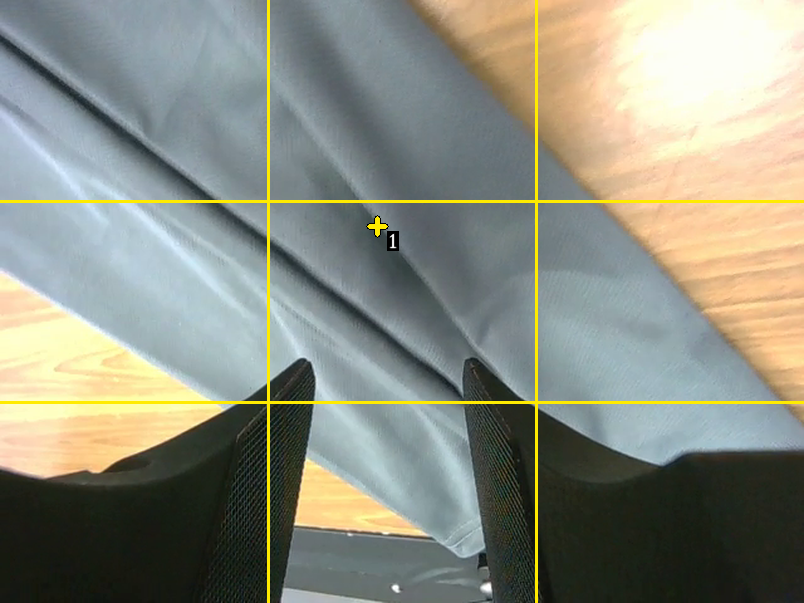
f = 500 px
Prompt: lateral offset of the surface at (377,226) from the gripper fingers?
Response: Left 0.3 centimetres

